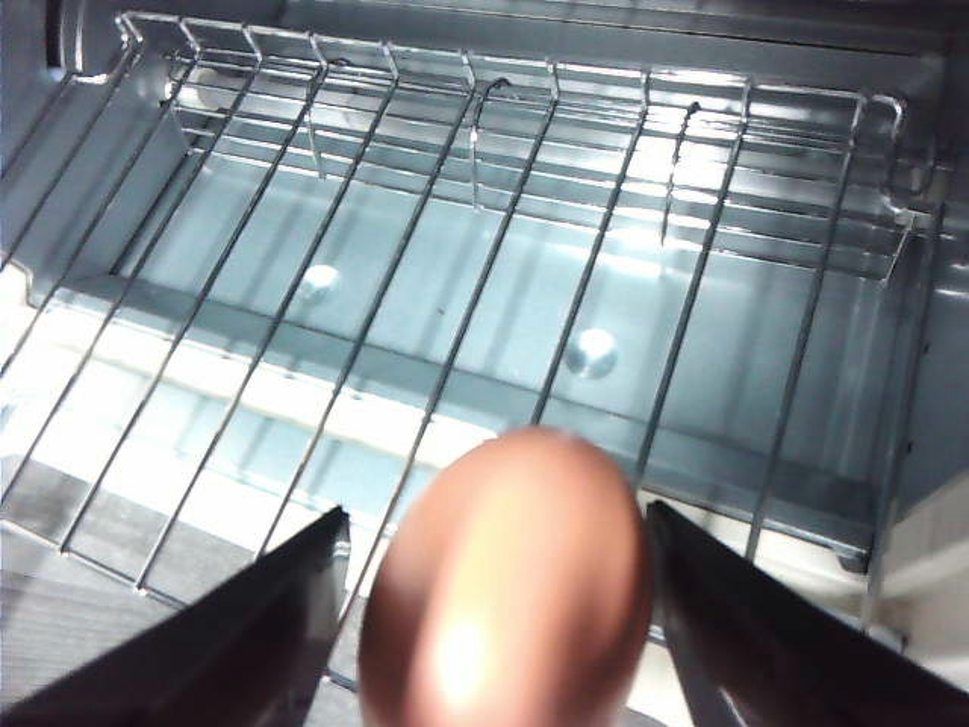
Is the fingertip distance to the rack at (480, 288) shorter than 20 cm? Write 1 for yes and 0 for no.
1

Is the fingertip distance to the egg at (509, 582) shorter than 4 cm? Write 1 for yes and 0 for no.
1

